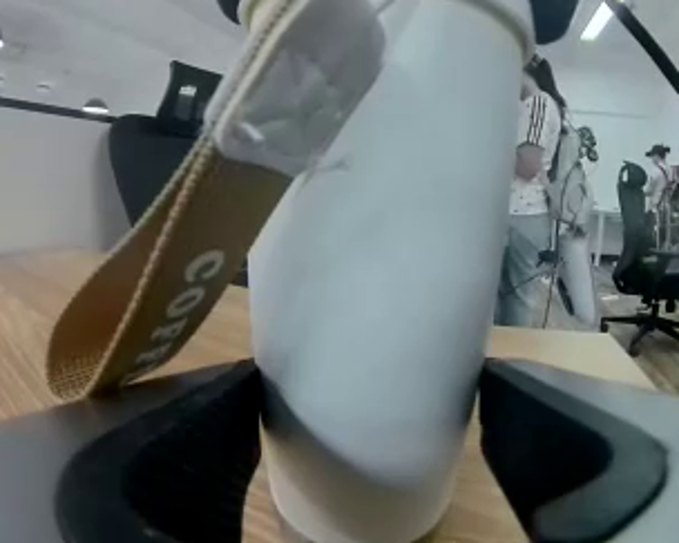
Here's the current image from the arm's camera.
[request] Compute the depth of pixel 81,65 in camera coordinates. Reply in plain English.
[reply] Close to 5054 millimeters.
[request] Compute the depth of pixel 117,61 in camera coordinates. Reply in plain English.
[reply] Close to 5309 millimeters.
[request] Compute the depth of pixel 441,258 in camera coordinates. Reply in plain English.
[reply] Close to 67 millimeters.
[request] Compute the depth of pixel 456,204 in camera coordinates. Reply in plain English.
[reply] Close to 65 millimeters.
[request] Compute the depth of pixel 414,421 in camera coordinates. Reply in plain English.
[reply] Close to 77 millimeters.
